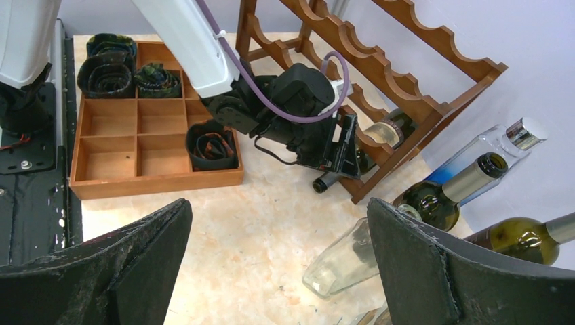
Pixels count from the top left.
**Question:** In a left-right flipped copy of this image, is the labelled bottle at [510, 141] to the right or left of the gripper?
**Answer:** Left.

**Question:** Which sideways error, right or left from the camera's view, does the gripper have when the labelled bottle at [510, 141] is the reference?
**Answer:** Left.

